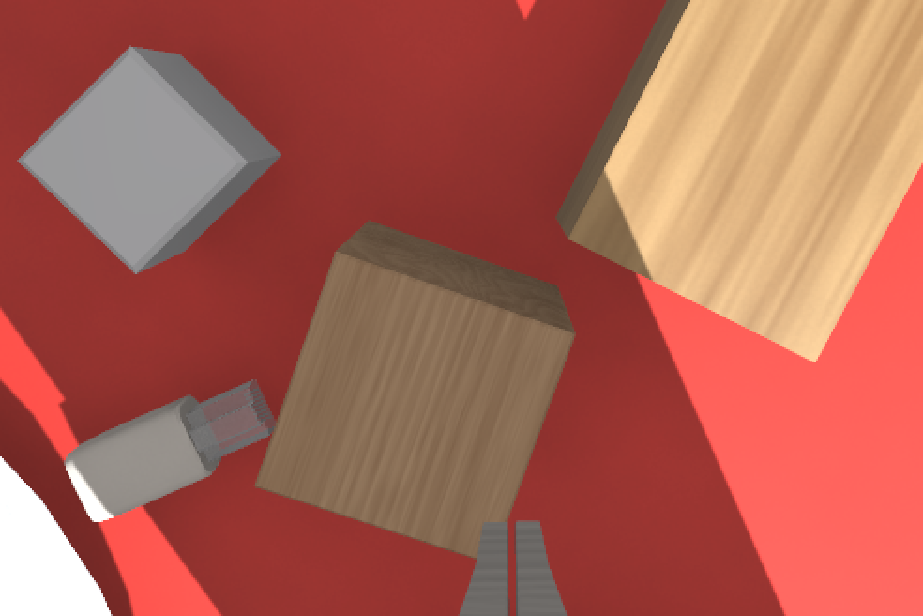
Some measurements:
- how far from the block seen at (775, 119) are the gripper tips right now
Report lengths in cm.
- About 9.5 centimeters straight-line.
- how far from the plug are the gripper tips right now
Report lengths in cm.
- About 10.3 centimeters straight-line.
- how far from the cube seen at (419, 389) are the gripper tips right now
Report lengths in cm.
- About 4.5 centimeters straight-line.
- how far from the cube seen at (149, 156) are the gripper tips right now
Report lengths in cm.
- About 10.2 centimeters straight-line.
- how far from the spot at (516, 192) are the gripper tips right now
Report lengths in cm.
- About 9.6 centimeters straight-line.
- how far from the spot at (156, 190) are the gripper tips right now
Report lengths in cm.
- About 9.8 centimeters straight-line.
